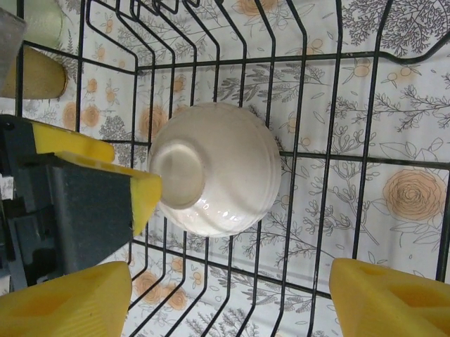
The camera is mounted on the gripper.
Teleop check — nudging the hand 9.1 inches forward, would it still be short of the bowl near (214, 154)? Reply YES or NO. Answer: NO
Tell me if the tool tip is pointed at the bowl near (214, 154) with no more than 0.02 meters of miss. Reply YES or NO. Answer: YES
